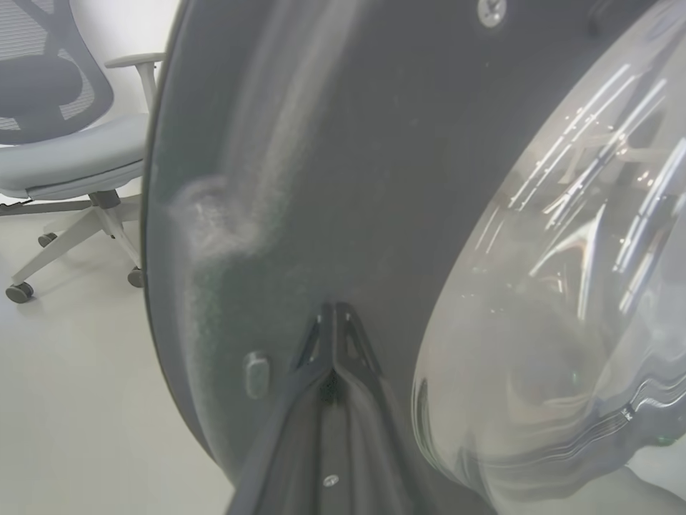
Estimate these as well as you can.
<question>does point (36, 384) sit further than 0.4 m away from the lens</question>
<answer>yes</answer>
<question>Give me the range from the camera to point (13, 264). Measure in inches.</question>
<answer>49.0 in</answer>
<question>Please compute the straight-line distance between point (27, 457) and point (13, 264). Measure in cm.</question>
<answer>91.2 cm</answer>
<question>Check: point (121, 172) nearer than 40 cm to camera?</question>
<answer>no</answer>
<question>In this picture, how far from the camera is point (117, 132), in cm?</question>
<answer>99.3 cm</answer>
